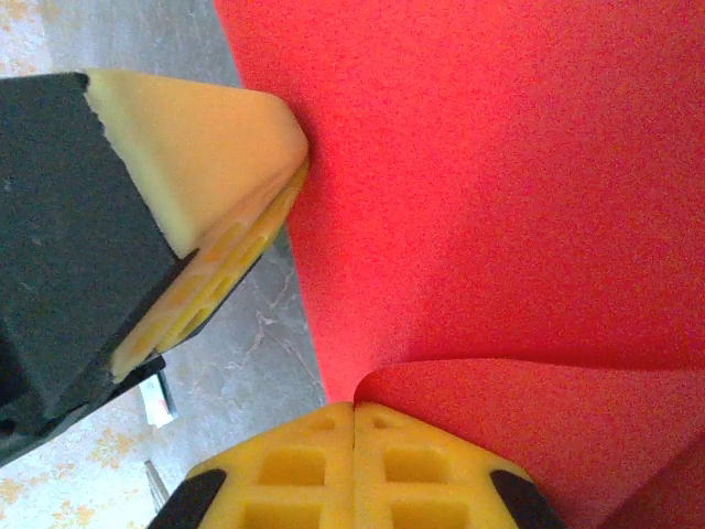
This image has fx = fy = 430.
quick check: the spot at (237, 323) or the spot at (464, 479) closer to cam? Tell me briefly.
The closer one is the spot at (464, 479).
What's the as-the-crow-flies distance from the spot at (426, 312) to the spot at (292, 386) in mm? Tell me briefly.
Somewhere around 74 mm.
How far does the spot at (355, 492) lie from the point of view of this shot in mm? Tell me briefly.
I'd estimate 58 mm.
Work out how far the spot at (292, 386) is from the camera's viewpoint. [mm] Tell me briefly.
137 mm, roughly.
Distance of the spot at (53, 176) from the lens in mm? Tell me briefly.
Somewhere near 69 mm.
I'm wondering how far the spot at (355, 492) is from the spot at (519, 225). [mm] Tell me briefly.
About 44 mm, straight-line.
